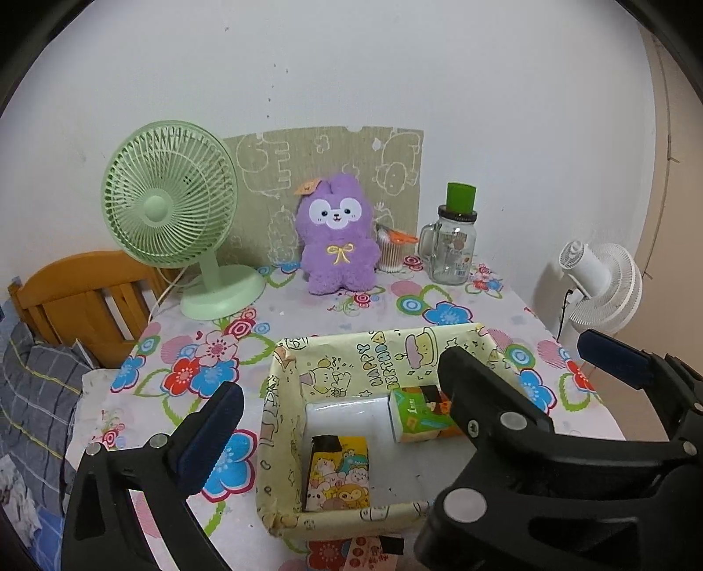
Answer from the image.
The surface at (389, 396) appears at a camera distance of 10.5 inches.
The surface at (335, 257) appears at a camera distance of 17.1 inches.
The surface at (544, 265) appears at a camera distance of 26.3 inches.
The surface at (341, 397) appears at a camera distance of 10.4 inches.
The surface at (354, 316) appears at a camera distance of 16.3 inches.
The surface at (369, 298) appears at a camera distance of 17.8 inches.
